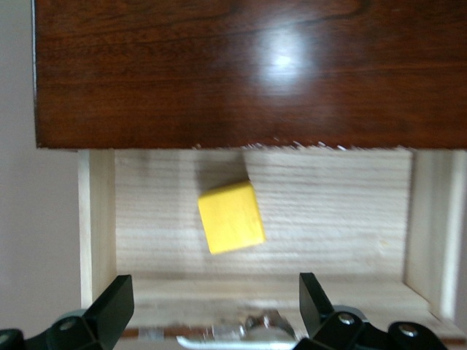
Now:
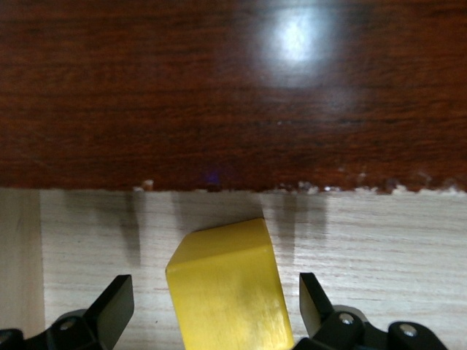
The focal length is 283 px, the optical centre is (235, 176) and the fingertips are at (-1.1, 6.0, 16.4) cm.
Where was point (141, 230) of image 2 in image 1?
[176, 189]
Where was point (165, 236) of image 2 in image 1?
[191, 193]
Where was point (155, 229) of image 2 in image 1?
[184, 188]
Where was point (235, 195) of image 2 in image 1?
[232, 166]
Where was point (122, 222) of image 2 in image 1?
[165, 184]
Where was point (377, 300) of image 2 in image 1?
[319, 230]
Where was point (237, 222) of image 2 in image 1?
[233, 182]
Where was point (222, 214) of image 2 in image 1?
[225, 178]
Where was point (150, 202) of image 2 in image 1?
[182, 171]
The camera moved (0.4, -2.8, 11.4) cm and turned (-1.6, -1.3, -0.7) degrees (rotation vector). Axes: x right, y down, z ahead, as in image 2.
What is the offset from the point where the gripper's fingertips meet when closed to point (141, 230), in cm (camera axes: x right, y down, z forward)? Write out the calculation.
Same point in image 1: (176, 189)
Lens distortion: small
With the camera's turn undone = (176, 189) rotated by (1.6, 1.3, 0.7) degrees = (183, 180)
Parallax in y = 180 - 230 = -50 px
Pixels from centre = 180 - 176 = 4 px
Depth = (focal length * move down - pixels from centre * move ahead) / parallax = (283 * (-2.8) - 4 * 11.4) / (-50) = (-792.4 - 45.6) / (-50) = -838 / (-50) = 16.8 cm
Right of the camera = (x - centre x) * depth / focal length = (141 - 235) * 16.8 / 283 = -5.6 cm
Down from the camera = (y - centre y) * depth / focal length = (230 - 176) * 16.8 / 283 = 3.2 cm
From the fingertips = (right, down, depth) - fingertips = (-5.6, 3.2, 16.8) - (-1.1, 6.0, 16.4) = (-4.5, -2.8, 0.4) cm
If I closed now, would that point be between the fingertips? no
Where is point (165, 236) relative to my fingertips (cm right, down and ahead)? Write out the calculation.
Same point in image 1: (191, 193)
Lens distortion: small
With the camera's turn undone = (191, 193) rotated by (1.6, 1.3, 0.7) degrees = (197, 185)
Parallax in y = 185 - 236 = -51 px
Pixels from centre = 185 - 176 = 9 px
Depth = (focal length * move down - pixels from centre * move ahead) / parallax = (283 * (-2.8) - 9 * 11.4) / (-51) = (-792.4 - 102.6) / (-51) = -895 / (-51) = 17.5 cm
Right of the camera = (x - centre x) * depth / focal length = (165 - 235) * 17.5 / 283 = -4.3 cm
Down from the camera = (y - centre y) * depth / focal length = (236 - 176) * 17.5 / 283 = 3.7 cm
From the fingertips = (right, down, depth) - fingertips = (-4.3, 3.7, 17.5) - (-1.1, 6.0, 16.4) = (-3.2, -2.3, 1.1) cm
If I closed now, would that point be between the fingertips? no
